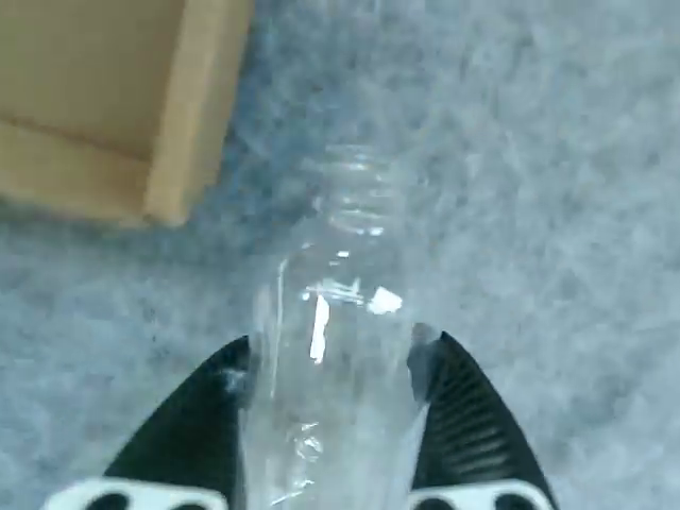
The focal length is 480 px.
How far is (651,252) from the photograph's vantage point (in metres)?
0.14

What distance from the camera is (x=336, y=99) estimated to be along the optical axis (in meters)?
0.12

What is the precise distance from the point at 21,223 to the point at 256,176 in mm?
64

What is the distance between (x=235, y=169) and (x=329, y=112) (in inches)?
1.11

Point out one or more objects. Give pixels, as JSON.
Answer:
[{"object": "uncapped clear bottle", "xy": [341, 267]}]

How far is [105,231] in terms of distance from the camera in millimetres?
128

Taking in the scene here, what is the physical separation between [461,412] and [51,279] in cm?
11.3

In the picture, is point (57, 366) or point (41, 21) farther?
point (57, 366)

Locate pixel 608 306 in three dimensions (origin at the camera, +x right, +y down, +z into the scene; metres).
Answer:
(0.075, 0.015, 0.141)

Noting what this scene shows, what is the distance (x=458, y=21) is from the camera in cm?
11.5

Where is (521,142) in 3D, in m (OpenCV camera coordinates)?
(0.044, -0.029, 0.125)

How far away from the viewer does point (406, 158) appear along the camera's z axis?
124 mm

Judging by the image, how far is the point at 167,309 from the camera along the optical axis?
135 millimetres

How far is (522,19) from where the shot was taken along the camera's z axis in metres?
0.12

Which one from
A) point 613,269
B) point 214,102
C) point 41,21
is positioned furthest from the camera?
point 613,269

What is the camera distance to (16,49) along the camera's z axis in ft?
0.37

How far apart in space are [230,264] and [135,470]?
0.212 feet

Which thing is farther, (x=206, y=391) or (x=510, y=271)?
(x=510, y=271)
